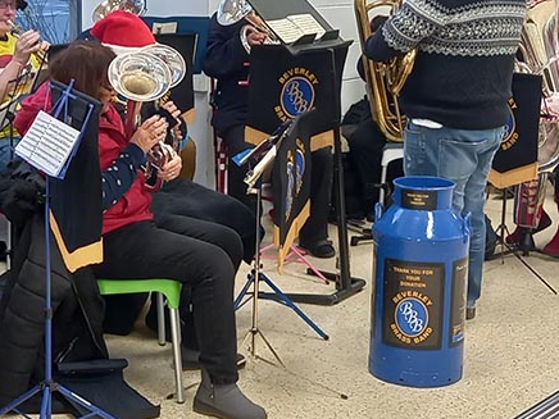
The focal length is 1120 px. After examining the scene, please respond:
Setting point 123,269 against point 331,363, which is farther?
point 331,363

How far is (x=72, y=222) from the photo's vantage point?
114 inches

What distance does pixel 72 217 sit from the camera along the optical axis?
2.88 meters

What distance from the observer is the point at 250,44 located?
4.69 metres

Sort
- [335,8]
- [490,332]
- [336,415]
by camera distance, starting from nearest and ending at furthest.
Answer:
[336,415] < [490,332] < [335,8]

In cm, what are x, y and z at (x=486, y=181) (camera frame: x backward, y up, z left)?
(-414, 10, -74)

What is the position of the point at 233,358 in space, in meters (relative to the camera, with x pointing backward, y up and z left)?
(-3.24, -0.43, 0.13)

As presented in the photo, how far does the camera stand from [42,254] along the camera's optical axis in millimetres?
3017

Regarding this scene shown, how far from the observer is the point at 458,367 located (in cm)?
360

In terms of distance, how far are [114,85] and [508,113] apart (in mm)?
1612

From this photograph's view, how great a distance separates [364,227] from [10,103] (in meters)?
2.03

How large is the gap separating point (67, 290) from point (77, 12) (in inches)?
121

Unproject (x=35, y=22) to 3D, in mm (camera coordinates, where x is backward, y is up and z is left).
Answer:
(-5585, 948, 1232)

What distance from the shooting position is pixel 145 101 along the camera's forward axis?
10.2ft

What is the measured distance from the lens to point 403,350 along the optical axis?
11.6 feet

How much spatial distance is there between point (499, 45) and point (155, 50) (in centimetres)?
128

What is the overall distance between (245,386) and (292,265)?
4.54 ft

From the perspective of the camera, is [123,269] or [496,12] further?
[496,12]

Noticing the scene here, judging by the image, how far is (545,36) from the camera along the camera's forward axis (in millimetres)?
4705

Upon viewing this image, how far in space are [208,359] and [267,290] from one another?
121cm

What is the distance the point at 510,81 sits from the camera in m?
4.02

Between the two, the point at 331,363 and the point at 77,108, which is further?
the point at 331,363

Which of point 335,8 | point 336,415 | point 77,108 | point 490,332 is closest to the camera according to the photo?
point 77,108
